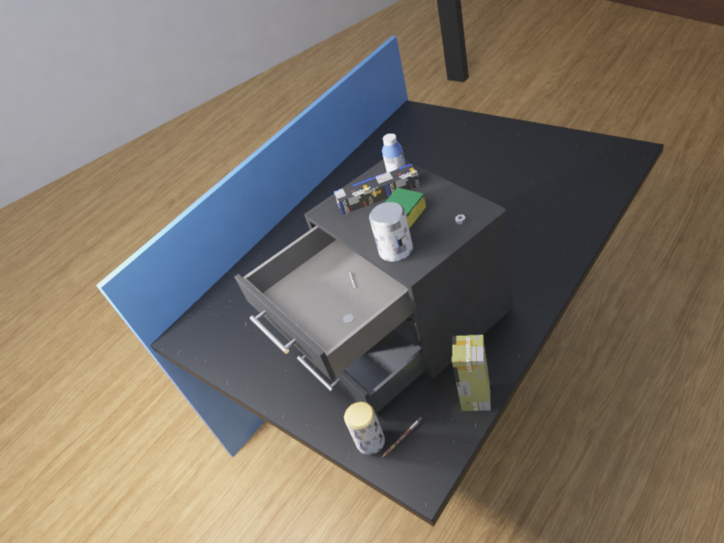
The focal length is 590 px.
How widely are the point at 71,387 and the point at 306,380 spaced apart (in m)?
1.61

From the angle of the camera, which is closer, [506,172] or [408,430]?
[408,430]

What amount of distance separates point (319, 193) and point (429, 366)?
34.94 inches

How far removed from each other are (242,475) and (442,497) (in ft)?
3.67

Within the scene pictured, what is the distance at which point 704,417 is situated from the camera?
191.2 cm

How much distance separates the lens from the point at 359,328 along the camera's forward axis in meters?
1.21

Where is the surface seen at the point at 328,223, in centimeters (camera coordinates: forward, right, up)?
(141.5, -7.9, 11.5)

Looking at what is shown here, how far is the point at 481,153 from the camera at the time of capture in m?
2.02

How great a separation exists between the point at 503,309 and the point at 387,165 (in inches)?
18.41

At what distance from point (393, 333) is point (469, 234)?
15.20 inches

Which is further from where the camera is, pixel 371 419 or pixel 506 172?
pixel 506 172

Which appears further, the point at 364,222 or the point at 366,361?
the point at 366,361

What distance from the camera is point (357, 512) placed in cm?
194.8

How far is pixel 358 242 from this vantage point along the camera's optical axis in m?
1.34

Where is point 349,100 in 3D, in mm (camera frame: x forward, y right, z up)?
(2108, -43, 608)

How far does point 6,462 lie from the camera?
2.42 meters

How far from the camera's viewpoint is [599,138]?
194.1 centimetres

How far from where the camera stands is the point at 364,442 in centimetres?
129.2

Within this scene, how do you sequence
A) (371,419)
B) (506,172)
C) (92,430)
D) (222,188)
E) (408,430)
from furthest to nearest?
(92,430), (506,172), (222,188), (408,430), (371,419)

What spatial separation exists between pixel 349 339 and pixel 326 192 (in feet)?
3.17

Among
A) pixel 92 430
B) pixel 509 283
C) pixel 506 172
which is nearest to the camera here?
pixel 509 283

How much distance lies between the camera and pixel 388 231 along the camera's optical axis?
120.7 centimetres

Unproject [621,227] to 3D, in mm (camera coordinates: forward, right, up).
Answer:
(2565, 1118, 189)
